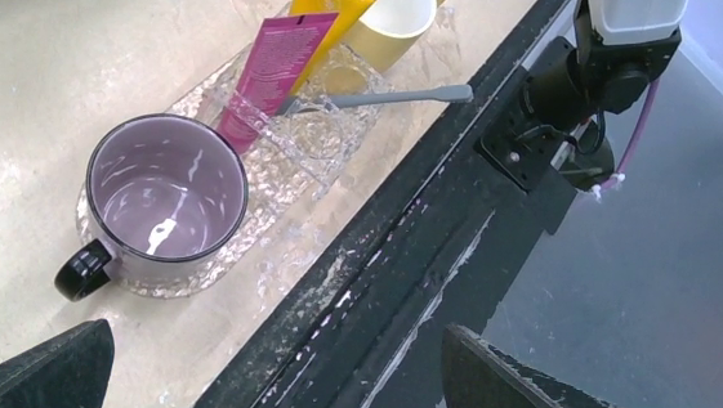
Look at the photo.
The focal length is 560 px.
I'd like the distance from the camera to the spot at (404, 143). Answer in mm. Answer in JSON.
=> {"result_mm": 507}
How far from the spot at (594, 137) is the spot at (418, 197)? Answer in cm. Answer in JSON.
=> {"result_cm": 21.2}
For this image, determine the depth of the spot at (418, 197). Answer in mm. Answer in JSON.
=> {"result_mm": 493}
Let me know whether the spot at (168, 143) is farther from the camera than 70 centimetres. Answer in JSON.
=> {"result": false}
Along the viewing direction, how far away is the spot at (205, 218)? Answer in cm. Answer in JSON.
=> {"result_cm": 38.2}
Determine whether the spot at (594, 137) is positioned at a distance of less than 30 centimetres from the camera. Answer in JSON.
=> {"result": false}
